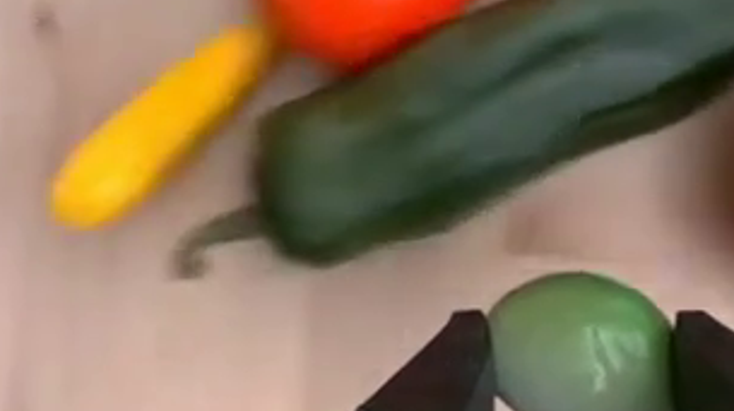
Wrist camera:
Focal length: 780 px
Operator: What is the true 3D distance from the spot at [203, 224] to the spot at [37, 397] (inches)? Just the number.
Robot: 2.3
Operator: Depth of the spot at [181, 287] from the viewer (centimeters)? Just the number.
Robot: 20.1
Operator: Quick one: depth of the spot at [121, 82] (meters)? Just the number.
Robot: 0.199
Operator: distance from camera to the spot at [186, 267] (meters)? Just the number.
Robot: 0.201
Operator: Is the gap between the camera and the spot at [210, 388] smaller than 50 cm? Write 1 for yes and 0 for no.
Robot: 1
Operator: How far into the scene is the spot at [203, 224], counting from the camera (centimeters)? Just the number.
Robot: 20.0
